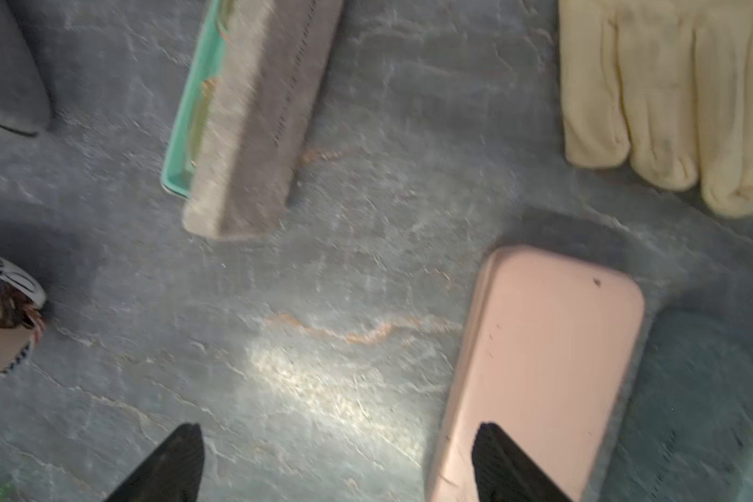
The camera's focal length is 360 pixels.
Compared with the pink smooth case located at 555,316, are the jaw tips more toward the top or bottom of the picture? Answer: Bottom
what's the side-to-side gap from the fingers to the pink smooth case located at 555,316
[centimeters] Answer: 10.6 cm right
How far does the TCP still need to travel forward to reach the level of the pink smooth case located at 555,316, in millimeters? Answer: About 79 mm
